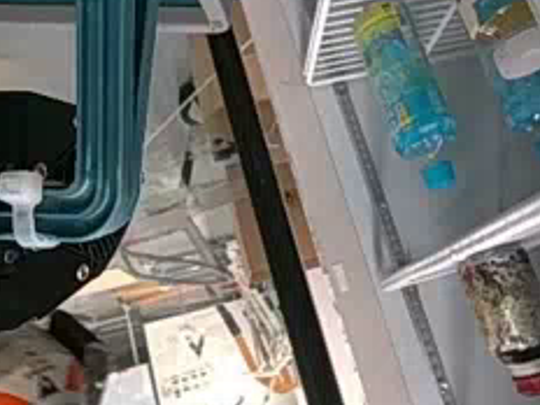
Given pixel (473,196) and pixel (445,252), return the one closer to the camera. Closer: pixel (445,252)
which of pixel (387,212) and pixel (510,254) does the camera see from farther away Pixel (387,212) is deeper.
Going by depth from the camera, is pixel (529,331) the nearer one relative to pixel (420,320)? yes
Kindly provide the distance between pixel (496,182) and pixel (510,254). Answer in mm. Somewhere around 229 millimetres.
So how far is pixel (387,212) from pixel (445,252) (mm)? I'd say 234 millimetres.
Find the real distance, not the image one, between pixel (473,196) and pixel (420,320). Answer in mm. Somewhere around 177 millimetres.
Give the depth of pixel (496,182) relative to the camera. Answer in mm. About 643 millimetres from the camera.
